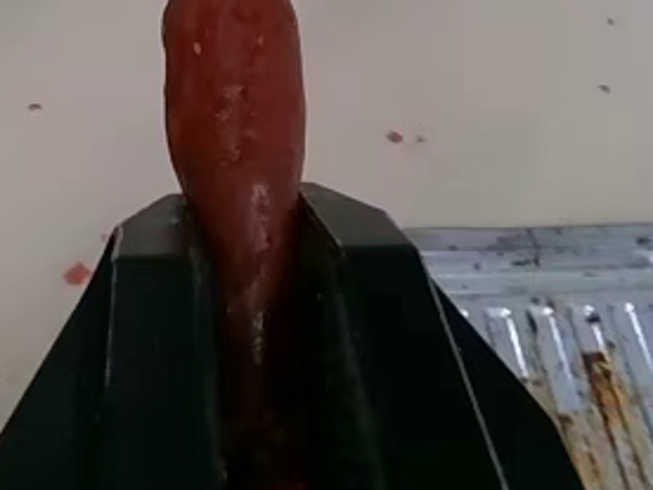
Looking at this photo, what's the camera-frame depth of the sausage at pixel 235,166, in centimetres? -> 8.5 cm
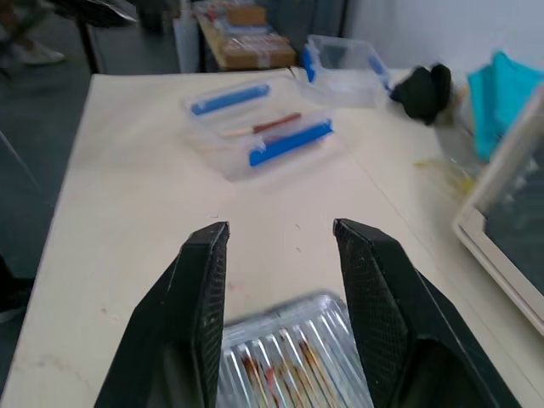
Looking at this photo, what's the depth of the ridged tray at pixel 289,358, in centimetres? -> 26.3 cm
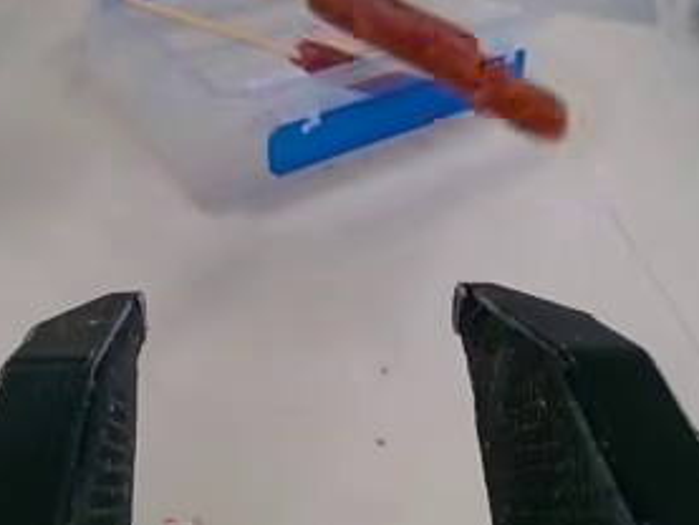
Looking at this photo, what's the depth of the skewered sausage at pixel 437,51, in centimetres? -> 34.4 cm
